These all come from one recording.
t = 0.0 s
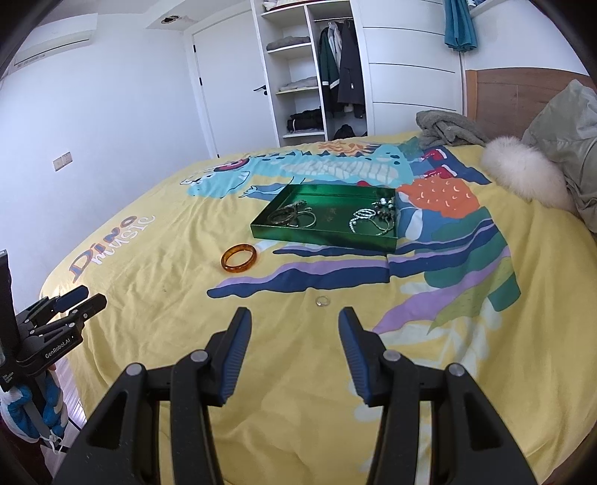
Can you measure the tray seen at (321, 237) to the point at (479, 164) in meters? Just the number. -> 0.519
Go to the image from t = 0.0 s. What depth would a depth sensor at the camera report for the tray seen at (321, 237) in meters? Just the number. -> 0.433
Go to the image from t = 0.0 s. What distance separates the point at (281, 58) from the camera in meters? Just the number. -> 1.471
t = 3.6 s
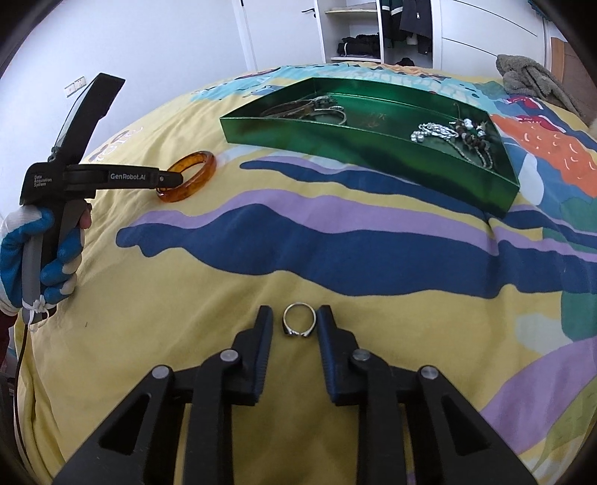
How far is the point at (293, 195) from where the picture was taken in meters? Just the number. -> 0.159
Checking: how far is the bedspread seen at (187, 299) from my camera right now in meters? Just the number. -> 0.121
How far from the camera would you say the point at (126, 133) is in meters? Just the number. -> 0.527
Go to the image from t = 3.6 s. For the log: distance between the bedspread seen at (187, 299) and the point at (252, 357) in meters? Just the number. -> 0.067
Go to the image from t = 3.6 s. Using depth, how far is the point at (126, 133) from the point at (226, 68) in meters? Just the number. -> 1.851
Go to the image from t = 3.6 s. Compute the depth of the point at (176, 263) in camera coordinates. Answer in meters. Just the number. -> 0.138
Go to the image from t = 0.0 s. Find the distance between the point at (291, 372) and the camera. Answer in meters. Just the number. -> 0.249
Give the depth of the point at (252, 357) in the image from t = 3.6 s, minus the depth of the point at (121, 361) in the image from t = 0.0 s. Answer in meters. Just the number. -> -0.197
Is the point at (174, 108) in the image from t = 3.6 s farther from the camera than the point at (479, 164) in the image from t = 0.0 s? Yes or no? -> yes
